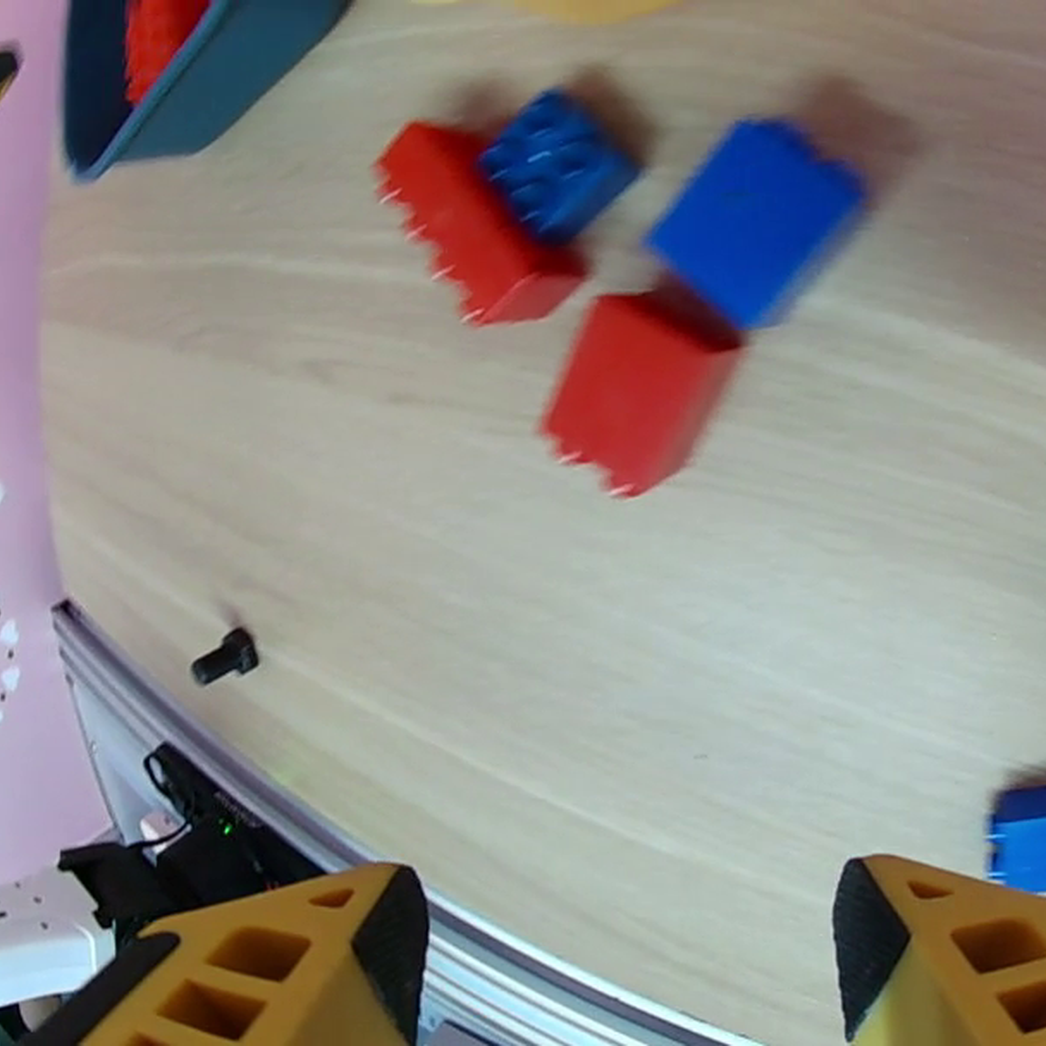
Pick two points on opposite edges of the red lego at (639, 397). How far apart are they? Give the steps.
Real size ~ 3.7 cm
Edges: (569, 361), (702, 429)
Apparent size = sqrt((702 - 569)**2 + (429 - 361)**2) = 149 px
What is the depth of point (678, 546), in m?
0.207
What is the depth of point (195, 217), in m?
0.261
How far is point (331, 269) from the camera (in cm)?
23.3
